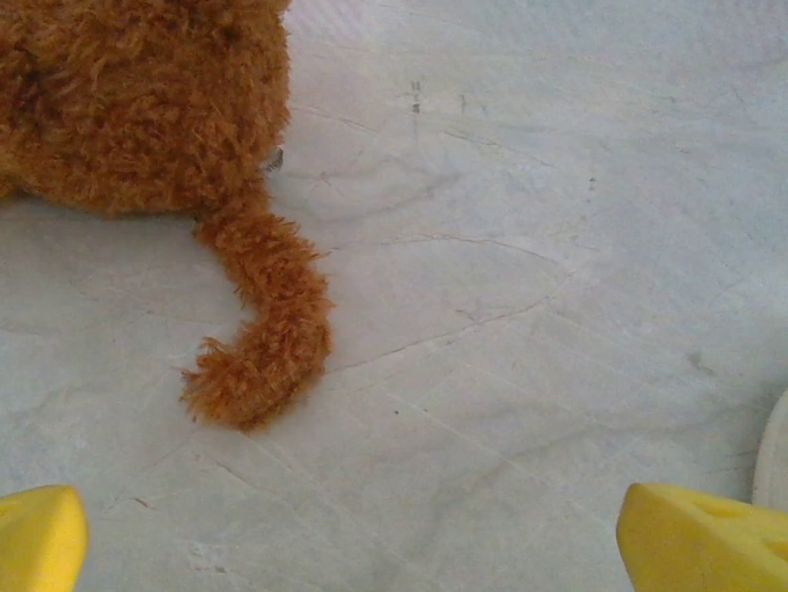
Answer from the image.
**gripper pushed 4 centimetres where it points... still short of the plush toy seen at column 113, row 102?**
Yep.

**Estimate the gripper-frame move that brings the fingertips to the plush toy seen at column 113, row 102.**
Left by 6.4 centimetres, up by 6.1 centimetres and forward by 8.6 centimetres.

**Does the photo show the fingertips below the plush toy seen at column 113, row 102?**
Yep.

